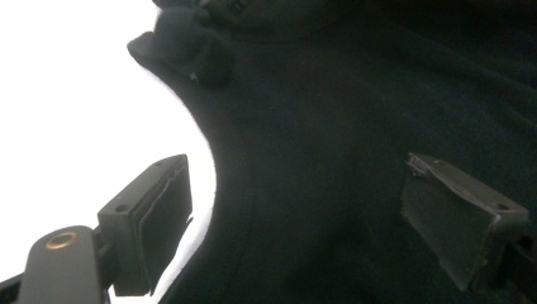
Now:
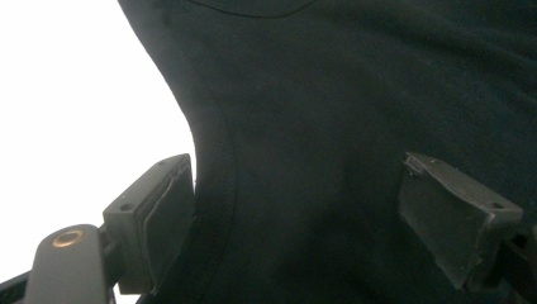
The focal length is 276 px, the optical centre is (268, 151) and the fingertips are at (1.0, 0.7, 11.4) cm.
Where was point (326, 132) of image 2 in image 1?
[332, 148]
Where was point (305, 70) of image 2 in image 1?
[313, 89]
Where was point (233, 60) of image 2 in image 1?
[246, 79]
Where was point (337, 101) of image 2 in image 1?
[343, 119]
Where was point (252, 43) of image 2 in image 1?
[264, 67]
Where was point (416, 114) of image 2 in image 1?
[417, 132]
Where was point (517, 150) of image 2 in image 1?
[513, 170]
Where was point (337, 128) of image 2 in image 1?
[343, 144]
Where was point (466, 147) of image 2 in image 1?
[465, 166]
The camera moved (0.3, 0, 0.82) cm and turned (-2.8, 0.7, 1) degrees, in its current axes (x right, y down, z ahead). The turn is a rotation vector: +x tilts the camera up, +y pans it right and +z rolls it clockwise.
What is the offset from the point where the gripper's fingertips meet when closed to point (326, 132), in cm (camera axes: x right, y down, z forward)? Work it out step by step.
In image 1: (332, 148)
Lens distortion: small
With the camera's turn undone = (332, 148) rotated by (2.8, -0.7, -1) degrees = (328, 133)
Shift in x = 328 - 326 = 2 px, too small to triangulate
Depth by eye ≈ 12.9 cm
Right of the camera = (x - centre x) × depth / focal length = (326 - 268) × 12.9 / 276 = 2.7 cm
Down from the camera = (y - centre y) × depth / focal length = (132 - 151) × 12.9 / 276 = -0.9 cm
Offset = (right, down, depth) - fingertips = (2.7, -0.9, 12.9) - (1.0, 0.7, 11.4) = (1.7, -1.6, 1.5) cm
If I closed now, would that point be between the fingertips? no
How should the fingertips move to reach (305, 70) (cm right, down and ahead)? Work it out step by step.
In image 1: (313, 89)
Lens distortion: small
With the camera's turn undone = (313, 89) rotated by (2.8, -0.7, -1) degrees = (309, 74)
Shift in x = 309 - 305 = 4 px, too small to triangulate
Depth by eye ≈ 15.2 cm
Right of the camera = (x - centre x) × depth / focal length = (305 - 268) × 15.2 / 276 = 2.0 cm
Down from the camera = (y - centre y) × depth / focal length = (70 - 151) × 15.2 / 276 = -4.5 cm
Offset = (right, down, depth) - fingertips = (2.0, -4.5, 15.2) - (1.0, 0.7, 11.4) = (1.0, -5.2, 3.8) cm
If I closed now, would that point be between the fingertips? no
